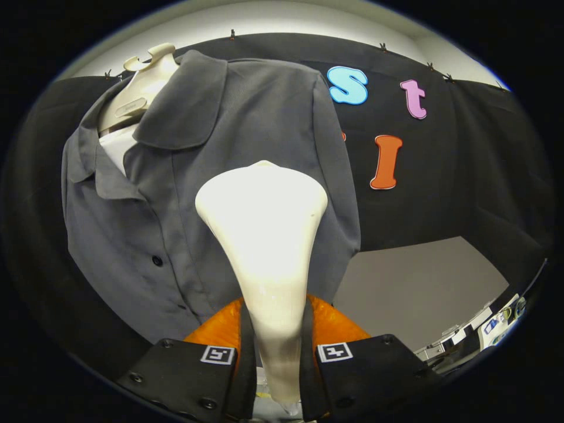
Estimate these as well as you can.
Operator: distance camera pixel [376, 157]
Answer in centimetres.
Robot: 82
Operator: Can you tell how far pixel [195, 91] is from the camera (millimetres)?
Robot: 116
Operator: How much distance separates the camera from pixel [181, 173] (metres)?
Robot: 0.15
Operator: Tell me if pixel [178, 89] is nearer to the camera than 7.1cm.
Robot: No
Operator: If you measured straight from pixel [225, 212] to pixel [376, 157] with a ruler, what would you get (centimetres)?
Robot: 91
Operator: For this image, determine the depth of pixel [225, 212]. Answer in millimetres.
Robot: 118
